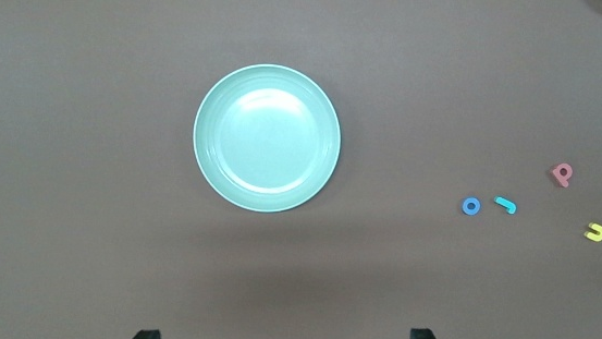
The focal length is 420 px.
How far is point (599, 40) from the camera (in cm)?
57.4
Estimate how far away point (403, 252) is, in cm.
61.0
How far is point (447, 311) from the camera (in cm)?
62.2
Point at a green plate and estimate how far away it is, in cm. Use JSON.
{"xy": [268, 136], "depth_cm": 58.5}
